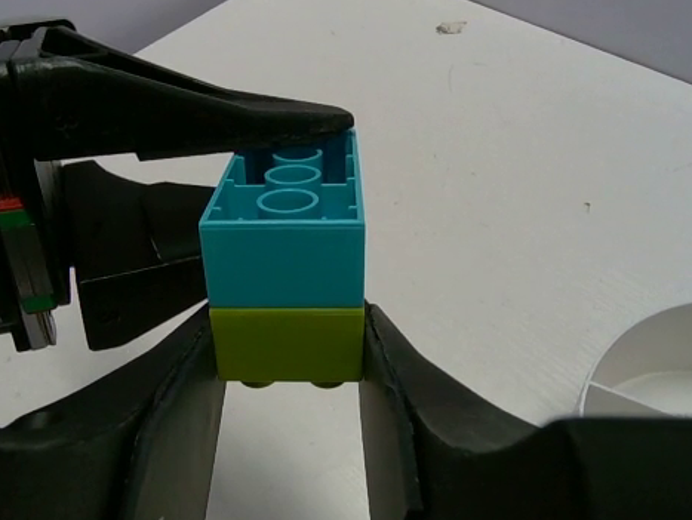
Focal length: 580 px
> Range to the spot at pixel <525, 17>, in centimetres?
Approximately 58.9 centimetres.
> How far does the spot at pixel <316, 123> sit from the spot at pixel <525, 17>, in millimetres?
Looks like 521 millimetres.
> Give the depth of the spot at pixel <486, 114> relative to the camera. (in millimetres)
Somewhere near 510 millimetres.
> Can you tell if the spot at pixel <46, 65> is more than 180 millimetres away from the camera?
Nope.
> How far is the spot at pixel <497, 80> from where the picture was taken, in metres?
0.536 metres, roughly.
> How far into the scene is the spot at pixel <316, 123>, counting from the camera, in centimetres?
That's 15.1 centimetres.
